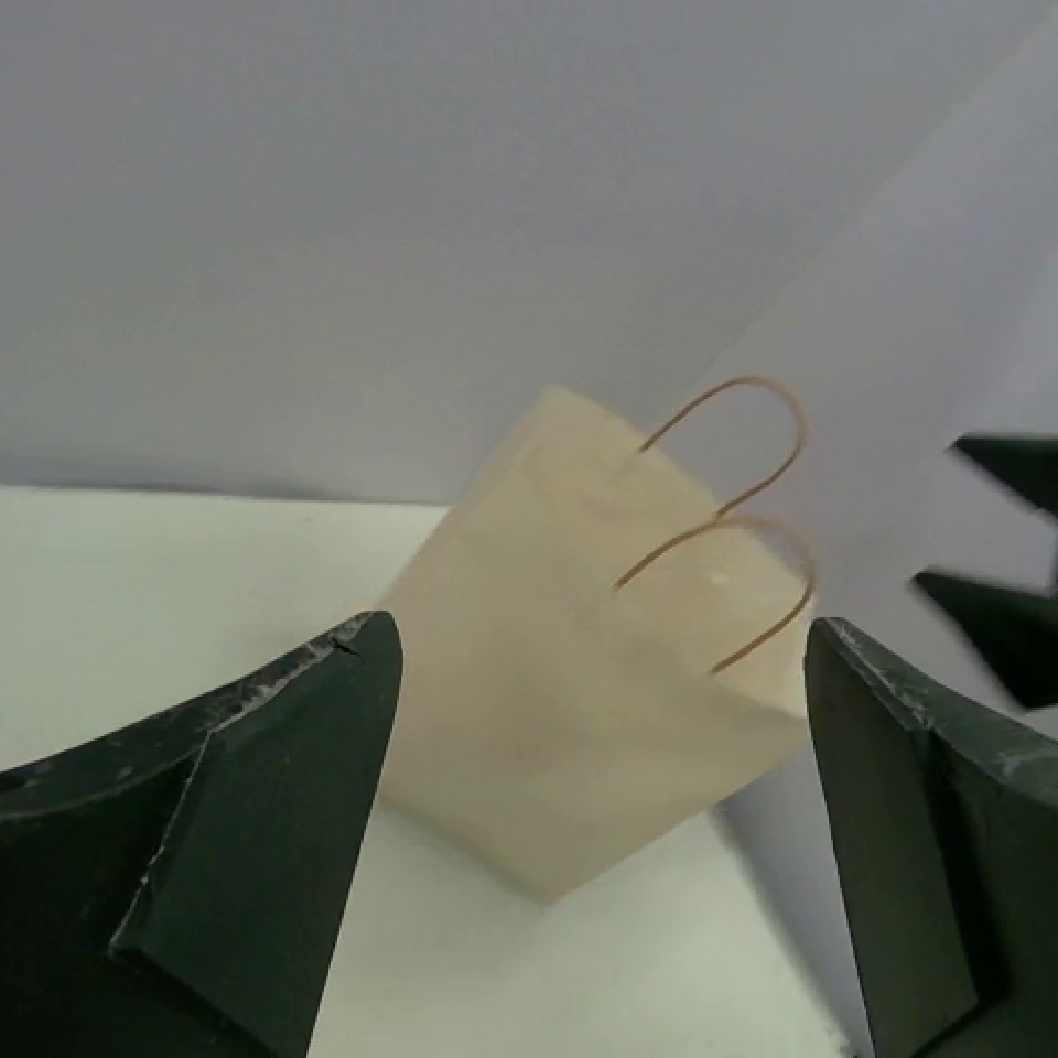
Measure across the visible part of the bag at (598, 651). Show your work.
True size: about 34.4 cm
Endpoints: (598, 406), (598, 873)
Size in the image = 873 - 406 = 467 px
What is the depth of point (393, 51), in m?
0.511
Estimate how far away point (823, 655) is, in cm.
13.7
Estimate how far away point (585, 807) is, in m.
0.605
